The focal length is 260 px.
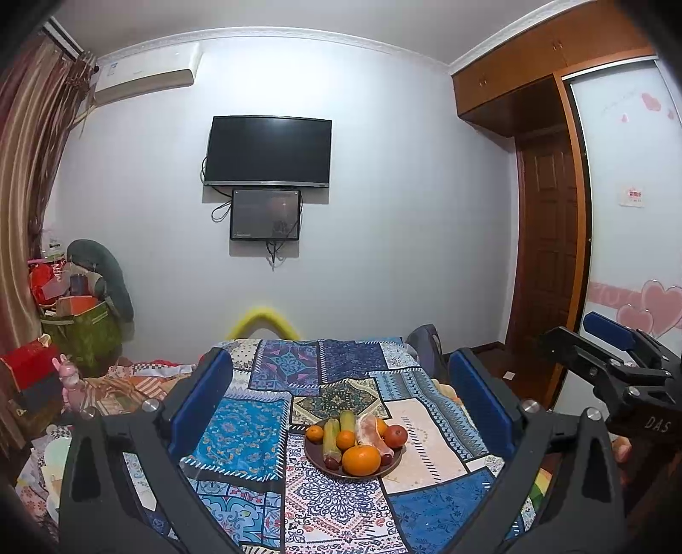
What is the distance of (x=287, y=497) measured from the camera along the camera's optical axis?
12.15 inches

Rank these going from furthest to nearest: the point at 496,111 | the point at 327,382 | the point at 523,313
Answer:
the point at 523,313
the point at 496,111
the point at 327,382

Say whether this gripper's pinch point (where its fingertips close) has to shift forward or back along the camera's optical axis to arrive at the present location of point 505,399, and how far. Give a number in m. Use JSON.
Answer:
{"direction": "back", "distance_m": 0.036}

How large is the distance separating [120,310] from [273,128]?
1425mm

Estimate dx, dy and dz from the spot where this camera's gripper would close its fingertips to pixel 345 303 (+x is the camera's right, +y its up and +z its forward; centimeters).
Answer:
(2.2, -14.5, 153.6)

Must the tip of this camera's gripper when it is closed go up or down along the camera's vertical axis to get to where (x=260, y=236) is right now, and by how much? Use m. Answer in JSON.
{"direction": "up", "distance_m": 0.248}

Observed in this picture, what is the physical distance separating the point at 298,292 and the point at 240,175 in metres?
0.772

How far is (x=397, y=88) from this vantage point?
154.0 centimetres

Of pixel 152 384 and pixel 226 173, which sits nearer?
pixel 152 384

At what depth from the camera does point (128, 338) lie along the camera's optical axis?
1.280 meters

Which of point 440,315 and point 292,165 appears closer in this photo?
point 292,165

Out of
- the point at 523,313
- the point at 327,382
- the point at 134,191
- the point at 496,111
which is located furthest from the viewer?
the point at 523,313

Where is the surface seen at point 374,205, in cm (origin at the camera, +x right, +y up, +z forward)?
(20.9, 44.1, 162.6)

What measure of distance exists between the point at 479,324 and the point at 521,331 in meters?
0.422

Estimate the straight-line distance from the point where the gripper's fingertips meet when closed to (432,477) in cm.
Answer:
43.5

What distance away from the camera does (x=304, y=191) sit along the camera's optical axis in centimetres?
149.6

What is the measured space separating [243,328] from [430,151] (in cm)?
174.5

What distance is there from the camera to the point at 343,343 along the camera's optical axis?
2.971 ft

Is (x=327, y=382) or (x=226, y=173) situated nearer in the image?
(x=327, y=382)

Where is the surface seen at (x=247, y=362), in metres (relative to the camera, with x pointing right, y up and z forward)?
(-0.277, -0.258, 0.704)

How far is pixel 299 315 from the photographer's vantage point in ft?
5.225

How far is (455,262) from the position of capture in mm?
1865

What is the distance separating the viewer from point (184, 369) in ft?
2.674

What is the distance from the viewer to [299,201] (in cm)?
142.2

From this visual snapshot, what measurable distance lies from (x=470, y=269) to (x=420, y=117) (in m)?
1.237

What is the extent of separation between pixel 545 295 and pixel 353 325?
5.194ft

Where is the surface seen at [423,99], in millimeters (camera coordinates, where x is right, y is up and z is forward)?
(625, 1339, 1608)
